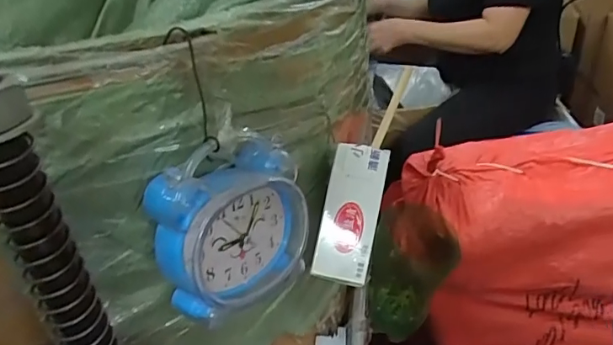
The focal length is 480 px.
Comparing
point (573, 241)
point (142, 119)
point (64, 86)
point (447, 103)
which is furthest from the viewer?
point (447, 103)

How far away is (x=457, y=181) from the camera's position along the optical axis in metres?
0.636

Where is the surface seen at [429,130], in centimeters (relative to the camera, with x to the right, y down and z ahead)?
(31.6, -10.8, 124.1)

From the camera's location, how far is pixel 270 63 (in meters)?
0.323

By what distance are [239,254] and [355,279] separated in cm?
12.1

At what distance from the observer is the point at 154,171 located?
277 millimetres

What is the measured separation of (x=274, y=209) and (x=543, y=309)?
1.701ft

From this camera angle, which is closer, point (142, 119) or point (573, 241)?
point (142, 119)

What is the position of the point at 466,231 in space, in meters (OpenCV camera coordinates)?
(0.193, 0.072, 0.581)

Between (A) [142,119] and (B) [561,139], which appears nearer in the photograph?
(A) [142,119]

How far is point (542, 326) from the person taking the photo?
26.97 inches

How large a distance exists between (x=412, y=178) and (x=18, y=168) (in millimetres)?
585

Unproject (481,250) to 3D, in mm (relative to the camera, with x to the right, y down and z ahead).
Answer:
(218, 97, 599)

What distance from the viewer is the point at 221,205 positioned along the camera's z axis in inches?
11.11

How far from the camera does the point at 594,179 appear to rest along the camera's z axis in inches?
24.67

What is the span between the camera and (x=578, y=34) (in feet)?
5.318

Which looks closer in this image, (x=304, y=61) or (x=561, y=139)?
(x=304, y=61)

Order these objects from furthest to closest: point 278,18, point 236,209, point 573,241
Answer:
point 573,241 → point 278,18 → point 236,209

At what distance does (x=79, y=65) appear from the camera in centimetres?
23.2

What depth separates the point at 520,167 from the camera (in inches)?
25.16

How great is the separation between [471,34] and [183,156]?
919 mm

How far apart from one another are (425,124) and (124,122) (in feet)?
3.417

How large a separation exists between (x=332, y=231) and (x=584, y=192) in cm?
40.4
